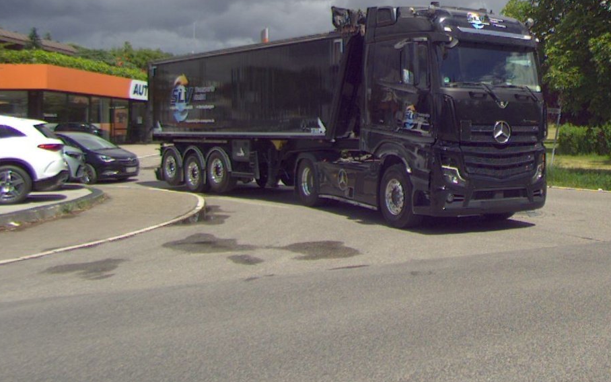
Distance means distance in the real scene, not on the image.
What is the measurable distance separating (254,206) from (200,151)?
15.8 ft

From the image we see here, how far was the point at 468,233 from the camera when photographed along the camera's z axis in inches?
392

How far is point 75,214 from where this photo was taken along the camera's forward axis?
12742 mm

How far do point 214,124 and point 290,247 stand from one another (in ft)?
28.9

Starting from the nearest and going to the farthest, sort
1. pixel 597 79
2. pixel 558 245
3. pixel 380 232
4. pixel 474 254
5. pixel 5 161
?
1. pixel 474 254
2. pixel 558 245
3. pixel 380 232
4. pixel 5 161
5. pixel 597 79

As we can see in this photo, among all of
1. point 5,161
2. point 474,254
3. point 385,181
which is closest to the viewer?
point 474,254

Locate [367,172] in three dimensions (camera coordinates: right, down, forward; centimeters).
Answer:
(114, -32, 1226)

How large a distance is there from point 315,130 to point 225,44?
416 cm

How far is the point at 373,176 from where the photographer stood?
11769 millimetres

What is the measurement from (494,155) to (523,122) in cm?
86

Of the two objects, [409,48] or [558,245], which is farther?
[409,48]

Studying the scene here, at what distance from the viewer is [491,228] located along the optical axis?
10.3 meters

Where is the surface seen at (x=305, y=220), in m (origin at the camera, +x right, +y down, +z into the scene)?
(0.03, 0.48, 11.55)

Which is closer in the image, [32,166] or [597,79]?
[32,166]

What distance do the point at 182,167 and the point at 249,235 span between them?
8.91m

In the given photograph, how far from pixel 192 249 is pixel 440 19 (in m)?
5.03

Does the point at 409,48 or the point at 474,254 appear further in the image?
the point at 409,48

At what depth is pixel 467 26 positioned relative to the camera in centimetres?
1023

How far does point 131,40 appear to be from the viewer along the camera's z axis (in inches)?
2251

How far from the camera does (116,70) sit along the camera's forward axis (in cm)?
4378

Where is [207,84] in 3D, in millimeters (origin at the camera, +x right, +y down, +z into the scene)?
(-2447, -2640, 17502)

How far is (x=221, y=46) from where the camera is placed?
16.8 m

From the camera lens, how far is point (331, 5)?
13.2 m
